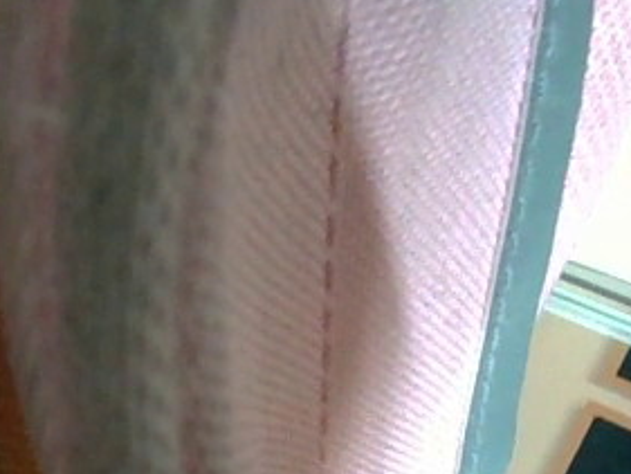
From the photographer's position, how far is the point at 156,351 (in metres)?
0.060

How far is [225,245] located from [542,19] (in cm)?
6.3

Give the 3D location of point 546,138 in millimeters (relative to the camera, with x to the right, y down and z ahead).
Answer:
(31, -13, 126)

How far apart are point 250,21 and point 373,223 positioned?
0.131ft

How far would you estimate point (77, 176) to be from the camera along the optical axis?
2.22 inches

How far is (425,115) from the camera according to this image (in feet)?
0.332

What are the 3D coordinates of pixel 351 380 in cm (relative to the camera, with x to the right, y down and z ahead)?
(0.4, 1.7, 10.6)

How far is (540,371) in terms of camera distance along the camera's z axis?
861mm

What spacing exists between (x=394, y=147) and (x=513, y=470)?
0.771 metres

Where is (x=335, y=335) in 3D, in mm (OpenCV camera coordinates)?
(2, 11, 100)

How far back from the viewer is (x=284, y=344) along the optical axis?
90 millimetres

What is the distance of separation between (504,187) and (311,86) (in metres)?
0.050

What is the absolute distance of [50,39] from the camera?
2.17 inches

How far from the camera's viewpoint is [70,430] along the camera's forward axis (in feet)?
0.194

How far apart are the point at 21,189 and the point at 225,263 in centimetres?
1.8

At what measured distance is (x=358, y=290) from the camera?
3.97 inches

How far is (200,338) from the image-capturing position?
0.064 meters
